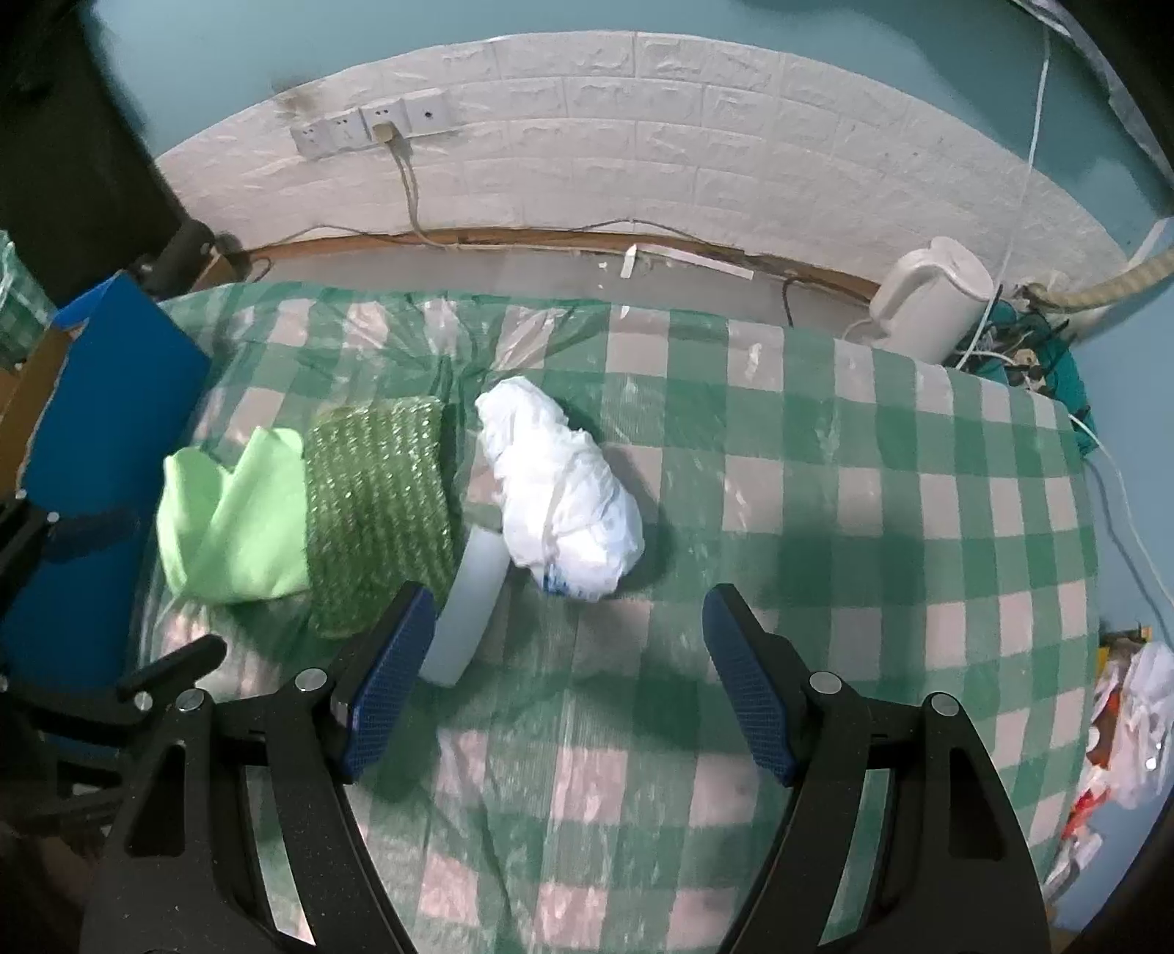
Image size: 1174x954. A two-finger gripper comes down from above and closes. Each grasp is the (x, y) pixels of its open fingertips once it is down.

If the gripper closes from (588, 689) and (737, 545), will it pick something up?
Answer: No

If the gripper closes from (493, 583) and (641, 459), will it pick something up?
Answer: Yes

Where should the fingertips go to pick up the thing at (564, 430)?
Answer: [[477, 567], [625, 432]]

